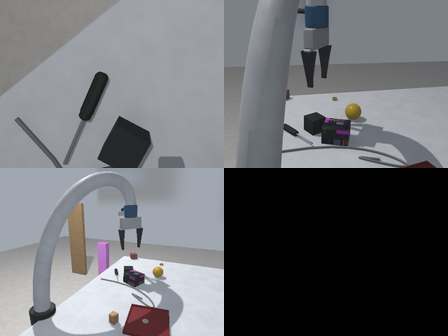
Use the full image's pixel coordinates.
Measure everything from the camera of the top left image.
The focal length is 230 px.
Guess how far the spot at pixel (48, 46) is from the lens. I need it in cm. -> 123.4 centimetres
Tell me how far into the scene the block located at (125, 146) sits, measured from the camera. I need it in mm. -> 278 millimetres
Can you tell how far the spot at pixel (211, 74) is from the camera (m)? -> 0.302 metres
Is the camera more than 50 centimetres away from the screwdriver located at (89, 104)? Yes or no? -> no
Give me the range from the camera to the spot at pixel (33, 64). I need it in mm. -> 1255 millimetres
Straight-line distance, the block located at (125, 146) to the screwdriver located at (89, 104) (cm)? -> 7.4 centimetres
